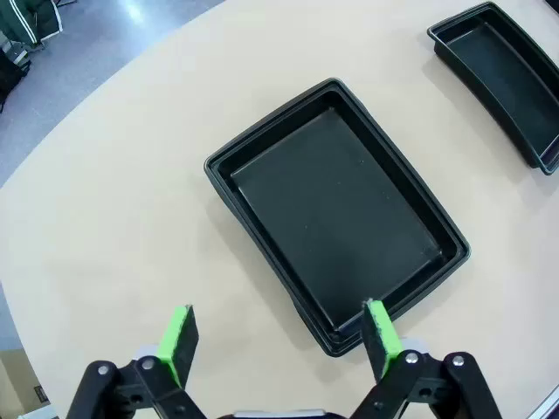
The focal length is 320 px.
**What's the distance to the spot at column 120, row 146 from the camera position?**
approx. 0.303m

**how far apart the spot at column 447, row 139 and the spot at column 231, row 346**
approx. 0.274m

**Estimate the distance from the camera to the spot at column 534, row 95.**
approx. 0.258m

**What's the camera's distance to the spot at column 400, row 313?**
approx. 0.215m

